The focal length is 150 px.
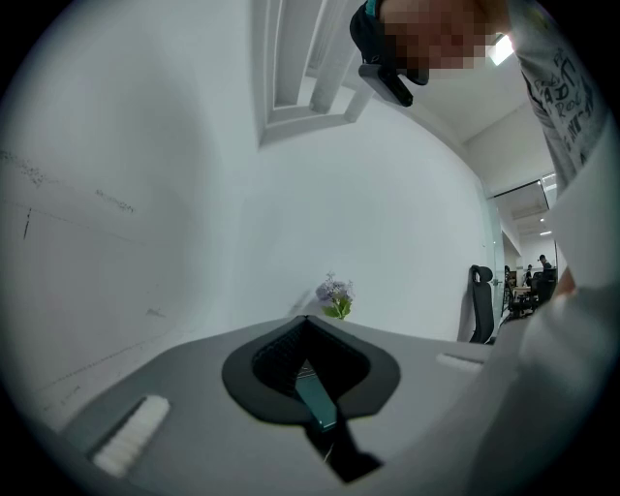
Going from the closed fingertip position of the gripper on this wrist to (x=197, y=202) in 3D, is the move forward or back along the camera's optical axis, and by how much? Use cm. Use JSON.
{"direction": "forward", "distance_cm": 14.1}

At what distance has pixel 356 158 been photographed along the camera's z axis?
2.359ft

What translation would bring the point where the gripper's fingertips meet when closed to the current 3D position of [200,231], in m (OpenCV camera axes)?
(-0.251, -0.088, 0.171)

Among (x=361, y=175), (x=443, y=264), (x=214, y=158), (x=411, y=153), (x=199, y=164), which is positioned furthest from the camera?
(x=411, y=153)

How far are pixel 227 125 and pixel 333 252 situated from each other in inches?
22.43

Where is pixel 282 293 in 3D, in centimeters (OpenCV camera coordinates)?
(-10.6, 18.4, 56.2)

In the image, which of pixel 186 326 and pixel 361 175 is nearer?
pixel 186 326

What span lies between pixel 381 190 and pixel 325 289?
2.011 feet

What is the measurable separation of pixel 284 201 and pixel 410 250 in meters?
0.71

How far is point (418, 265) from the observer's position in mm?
717

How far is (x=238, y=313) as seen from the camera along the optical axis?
1.690ft

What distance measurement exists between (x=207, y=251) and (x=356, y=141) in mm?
935

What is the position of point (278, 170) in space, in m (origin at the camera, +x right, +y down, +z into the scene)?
(-0.140, -0.347, 0.618)

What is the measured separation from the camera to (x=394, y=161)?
787 millimetres

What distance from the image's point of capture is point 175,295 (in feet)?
0.68

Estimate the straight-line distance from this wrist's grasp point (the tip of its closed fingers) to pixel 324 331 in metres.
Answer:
0.03

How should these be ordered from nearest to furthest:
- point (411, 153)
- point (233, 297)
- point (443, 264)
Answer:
point (233, 297) → point (443, 264) → point (411, 153)

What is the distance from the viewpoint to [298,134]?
0.67m

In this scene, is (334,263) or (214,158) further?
(334,263)

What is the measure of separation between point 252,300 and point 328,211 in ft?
1.62

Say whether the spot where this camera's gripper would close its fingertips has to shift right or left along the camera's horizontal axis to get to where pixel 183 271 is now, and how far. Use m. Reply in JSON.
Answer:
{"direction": "left", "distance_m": 0.252}

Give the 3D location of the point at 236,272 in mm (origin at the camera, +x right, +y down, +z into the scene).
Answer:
(-282, 102, 534)

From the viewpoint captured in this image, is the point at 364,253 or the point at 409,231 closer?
the point at 364,253

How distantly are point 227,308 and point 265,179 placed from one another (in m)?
0.56

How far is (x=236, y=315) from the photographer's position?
512 millimetres

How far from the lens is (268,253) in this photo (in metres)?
0.57

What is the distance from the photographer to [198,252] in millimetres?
284
